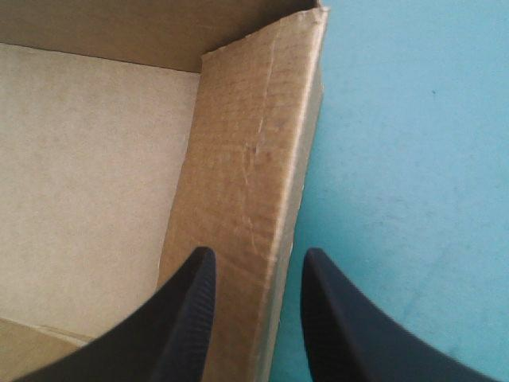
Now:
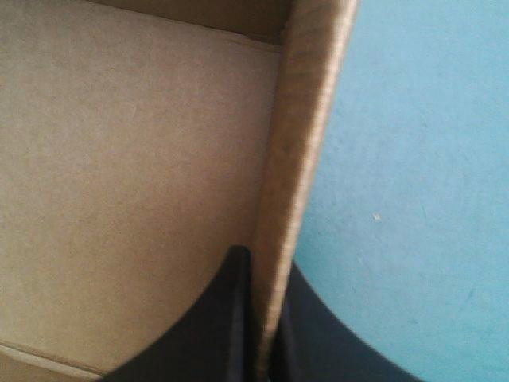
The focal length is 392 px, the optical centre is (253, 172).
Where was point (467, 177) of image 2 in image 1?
hidden
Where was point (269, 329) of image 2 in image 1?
on the gripper
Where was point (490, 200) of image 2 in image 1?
hidden
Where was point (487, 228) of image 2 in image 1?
hidden
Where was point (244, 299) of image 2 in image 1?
on the gripper
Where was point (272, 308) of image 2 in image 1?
on the gripper
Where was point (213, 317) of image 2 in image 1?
on the gripper
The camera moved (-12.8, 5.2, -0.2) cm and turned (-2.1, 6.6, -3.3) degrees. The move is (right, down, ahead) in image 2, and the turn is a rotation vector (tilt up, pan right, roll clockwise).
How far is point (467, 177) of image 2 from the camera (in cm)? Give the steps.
In image 1: hidden, so can't triangulate
Depth by eye ≈ 23.9 cm
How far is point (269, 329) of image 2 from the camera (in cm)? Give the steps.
In image 1: it moves with the camera, so can't triangulate
Depth by eye ≈ 8.6 cm
